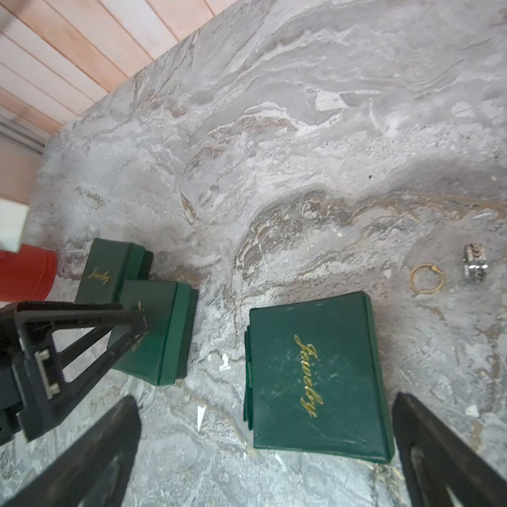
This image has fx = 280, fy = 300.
Taken left-right from the claw, the green box at (316, 404) is located 3 centimeters right.
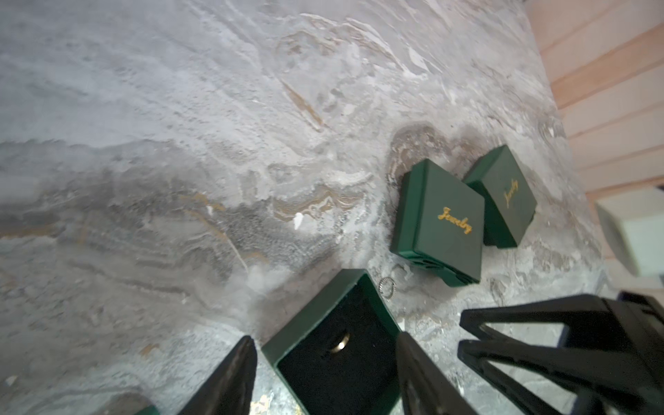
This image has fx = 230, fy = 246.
Taken left-right from the claw, the green box at (439, 228) is located 10 centimeters right.
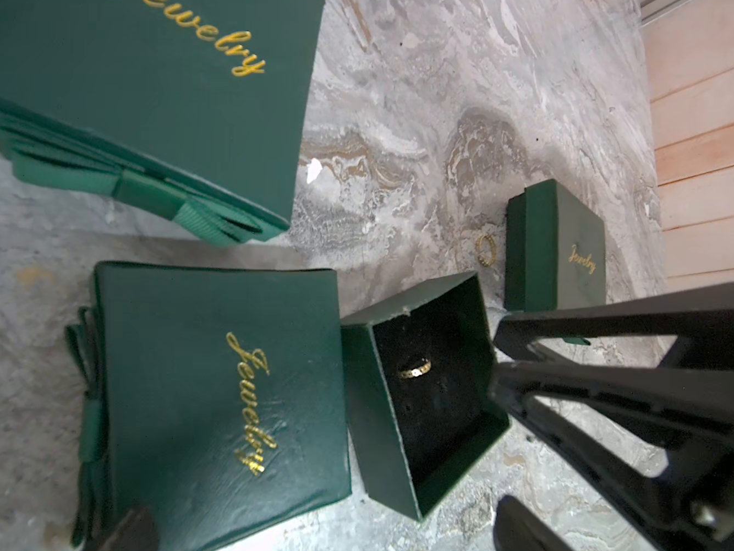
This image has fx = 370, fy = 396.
Taken left-right from the claw, the green box at (207, 352) is located 4 centimeters left.
